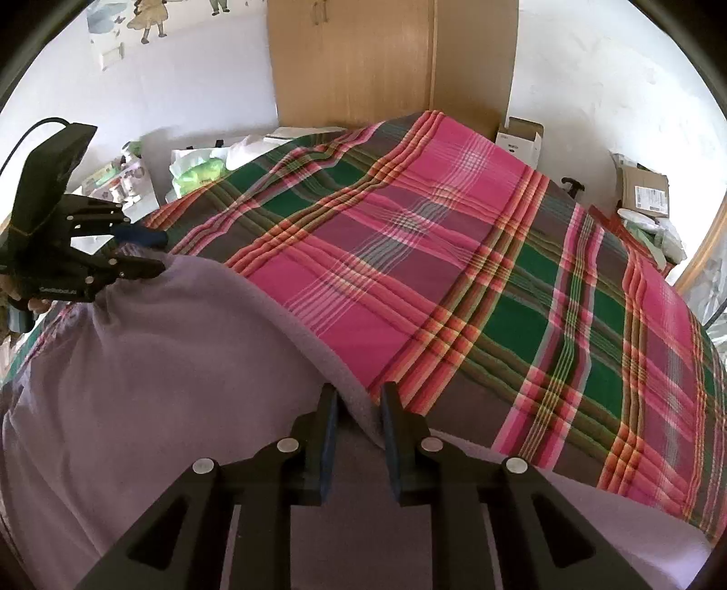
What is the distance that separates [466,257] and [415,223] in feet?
0.17

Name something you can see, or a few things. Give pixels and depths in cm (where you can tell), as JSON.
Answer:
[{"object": "cardboard parcel", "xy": [643, 191]}, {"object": "white box", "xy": [520, 136], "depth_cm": 75.5}, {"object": "lilac fleece garment", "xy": [159, 363], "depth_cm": 12.6}, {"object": "wooden wardrobe", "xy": [391, 59]}]

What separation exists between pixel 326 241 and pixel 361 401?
130 mm

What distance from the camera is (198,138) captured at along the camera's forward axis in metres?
0.86

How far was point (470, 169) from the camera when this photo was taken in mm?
248

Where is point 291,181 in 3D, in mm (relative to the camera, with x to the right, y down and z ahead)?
(-67, -133, 245)

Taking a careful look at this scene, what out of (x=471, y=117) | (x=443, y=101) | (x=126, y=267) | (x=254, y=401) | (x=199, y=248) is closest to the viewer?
(x=254, y=401)

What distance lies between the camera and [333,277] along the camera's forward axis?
0.18 m

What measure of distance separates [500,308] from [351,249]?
0.359ft

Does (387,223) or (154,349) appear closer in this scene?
(154,349)

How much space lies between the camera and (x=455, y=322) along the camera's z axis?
15.6cm

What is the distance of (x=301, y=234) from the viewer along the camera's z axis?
8.14 inches

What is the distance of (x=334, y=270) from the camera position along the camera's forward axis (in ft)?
0.60

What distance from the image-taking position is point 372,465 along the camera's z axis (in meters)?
0.10

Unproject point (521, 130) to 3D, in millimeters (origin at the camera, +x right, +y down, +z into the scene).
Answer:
(613, -717, 753)

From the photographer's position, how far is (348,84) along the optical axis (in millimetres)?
641

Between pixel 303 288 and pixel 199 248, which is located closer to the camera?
pixel 303 288

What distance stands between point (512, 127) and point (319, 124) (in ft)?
2.46
